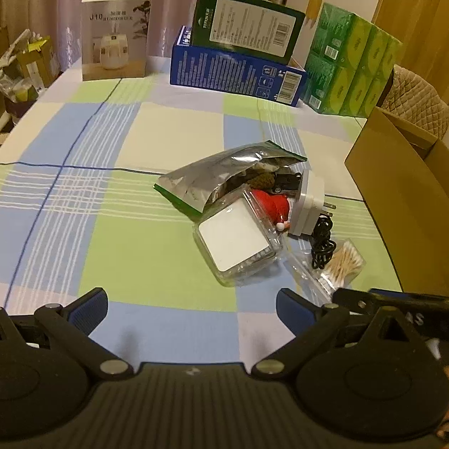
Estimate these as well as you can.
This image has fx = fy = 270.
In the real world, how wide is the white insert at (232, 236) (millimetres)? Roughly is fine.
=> 55 millimetres
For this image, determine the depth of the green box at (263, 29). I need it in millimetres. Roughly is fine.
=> About 389 millimetres from the camera.
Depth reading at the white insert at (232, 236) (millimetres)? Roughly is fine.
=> Roughly 253 millimetres.
